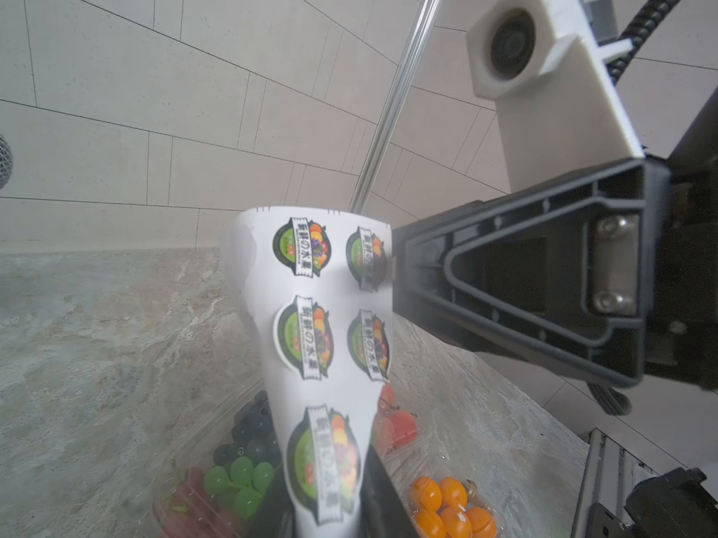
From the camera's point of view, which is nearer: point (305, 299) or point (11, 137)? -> Point (305, 299) is the nearer one.
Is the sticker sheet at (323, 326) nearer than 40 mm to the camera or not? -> No
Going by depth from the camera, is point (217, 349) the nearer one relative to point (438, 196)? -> Yes
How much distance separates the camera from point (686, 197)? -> Point (686, 197) sits about 108 mm away.
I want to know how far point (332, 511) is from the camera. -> The depth is 64 mm.
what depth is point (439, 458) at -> About 393 mm.
